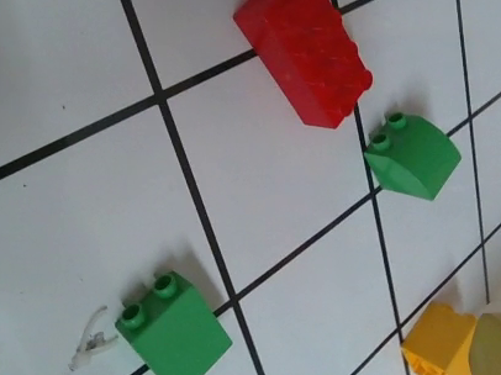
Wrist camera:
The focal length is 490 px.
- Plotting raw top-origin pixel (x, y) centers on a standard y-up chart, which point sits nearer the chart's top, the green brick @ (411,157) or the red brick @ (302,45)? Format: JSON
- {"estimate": "the green brick"}
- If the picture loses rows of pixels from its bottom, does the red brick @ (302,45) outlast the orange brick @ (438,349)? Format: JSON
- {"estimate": "yes"}
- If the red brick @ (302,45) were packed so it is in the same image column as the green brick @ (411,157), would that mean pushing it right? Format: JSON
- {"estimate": "yes"}
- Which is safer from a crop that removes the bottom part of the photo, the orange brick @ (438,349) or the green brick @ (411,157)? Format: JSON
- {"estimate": "the green brick"}
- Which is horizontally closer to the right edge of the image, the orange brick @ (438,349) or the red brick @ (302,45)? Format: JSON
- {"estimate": "the orange brick"}
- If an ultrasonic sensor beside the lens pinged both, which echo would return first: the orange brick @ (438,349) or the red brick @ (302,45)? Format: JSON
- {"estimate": "the red brick"}
